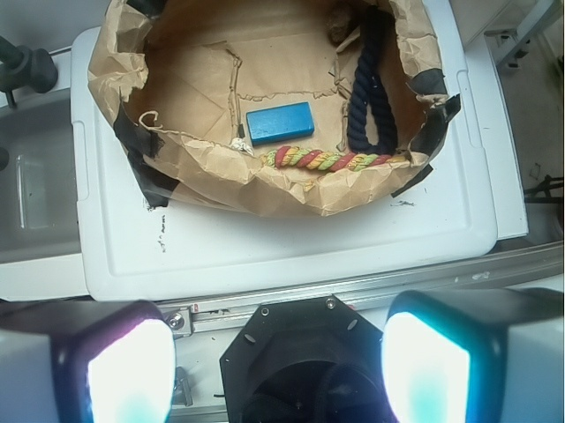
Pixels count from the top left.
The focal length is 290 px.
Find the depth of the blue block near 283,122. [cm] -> 27.7 centimetres.
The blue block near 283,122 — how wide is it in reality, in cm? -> 3.2 centimetres.
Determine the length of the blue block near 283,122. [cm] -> 6.1 centimetres.
